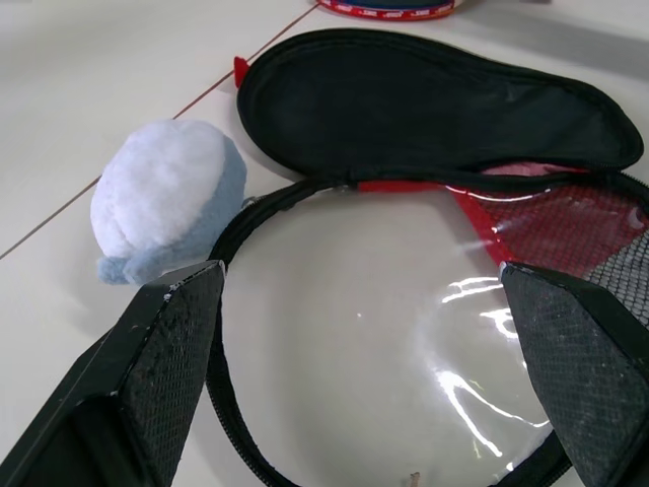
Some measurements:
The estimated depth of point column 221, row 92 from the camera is 30.0 cm.
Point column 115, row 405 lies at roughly 5.6 cm from the camera.
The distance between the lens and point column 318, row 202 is 24.0 cm.
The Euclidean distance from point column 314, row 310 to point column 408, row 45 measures 23.4 cm.
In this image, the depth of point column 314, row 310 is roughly 20.5 cm.
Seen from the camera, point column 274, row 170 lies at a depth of 25.2 cm.
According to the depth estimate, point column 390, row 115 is 27.2 cm from the camera.
